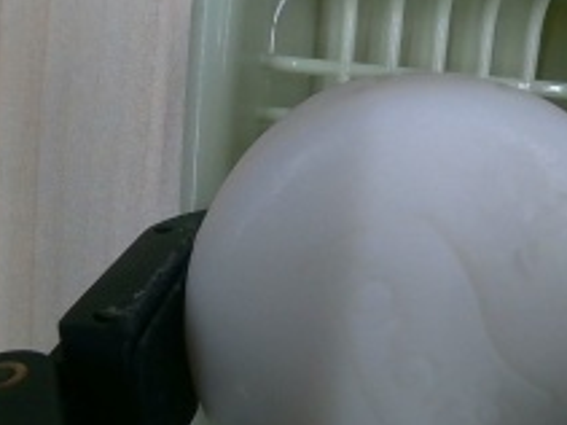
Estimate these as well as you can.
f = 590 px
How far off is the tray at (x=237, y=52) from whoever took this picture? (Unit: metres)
Around 0.100 metres.

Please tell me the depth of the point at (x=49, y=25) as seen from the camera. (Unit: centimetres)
It's about 13.5 centimetres away.

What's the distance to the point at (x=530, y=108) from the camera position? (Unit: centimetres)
It's 6.7 centimetres away.

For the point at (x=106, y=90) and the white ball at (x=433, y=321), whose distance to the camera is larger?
The point at (x=106, y=90), it's more distant.

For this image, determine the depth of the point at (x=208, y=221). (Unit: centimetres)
The camera is 7.6 centimetres from the point at (x=208, y=221).

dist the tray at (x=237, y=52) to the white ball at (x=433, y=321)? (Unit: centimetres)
Best guess: 5.8 centimetres.

